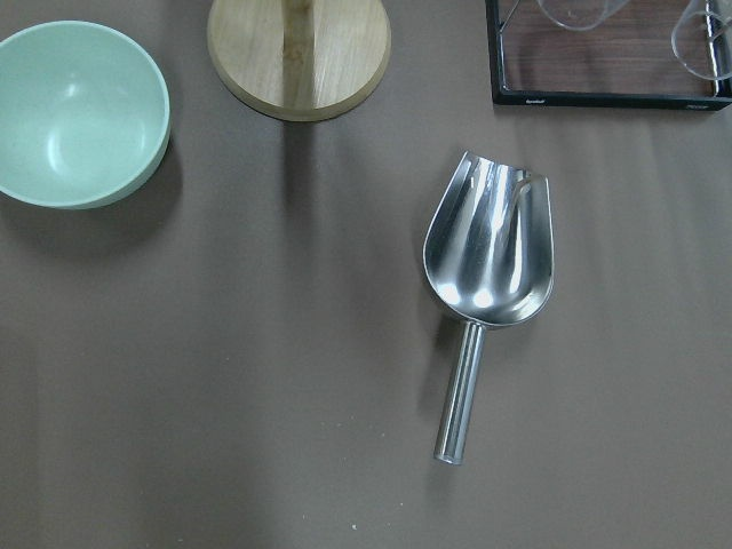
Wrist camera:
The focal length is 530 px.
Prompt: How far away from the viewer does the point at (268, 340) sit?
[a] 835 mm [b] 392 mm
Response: [b] 392 mm

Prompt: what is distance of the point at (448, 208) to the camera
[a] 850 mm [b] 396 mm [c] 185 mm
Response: [b] 396 mm

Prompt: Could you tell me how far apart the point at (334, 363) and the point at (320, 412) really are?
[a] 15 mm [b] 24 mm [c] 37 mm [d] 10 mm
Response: [c] 37 mm

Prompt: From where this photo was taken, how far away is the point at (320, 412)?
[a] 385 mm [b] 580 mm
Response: [a] 385 mm

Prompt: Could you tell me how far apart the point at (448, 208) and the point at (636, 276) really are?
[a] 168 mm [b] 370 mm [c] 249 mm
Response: [a] 168 mm

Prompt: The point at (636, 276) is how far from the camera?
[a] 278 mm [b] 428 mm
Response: [b] 428 mm

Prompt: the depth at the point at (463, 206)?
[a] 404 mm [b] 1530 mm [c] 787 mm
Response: [a] 404 mm

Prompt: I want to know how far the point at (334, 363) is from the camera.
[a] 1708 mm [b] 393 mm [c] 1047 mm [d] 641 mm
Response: [b] 393 mm

